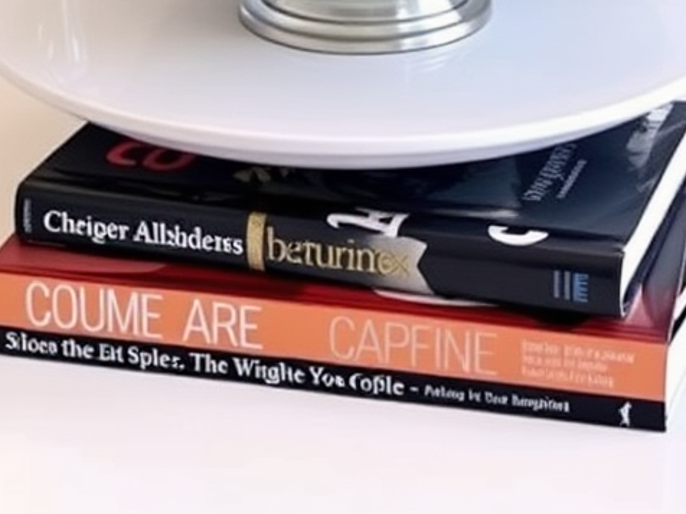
Can you tell how far the black book cover at (384, 216) is from the camera? Answer: 1.31 m
Give me the depth of the hardcover book at (386, 327). Answer: 1.30 m
how far away is the spot at (111, 316) from the camera in this shot Answer: 1.32 m
Depth reading at the spot at (373, 277)? Answer: 1.31 m
Along the viewing direction, how far away is the spot at (144, 357)? Answer: 1.33 m
From this vantage point, how far off is the spot at (59, 321)? Answer: 1.33 m
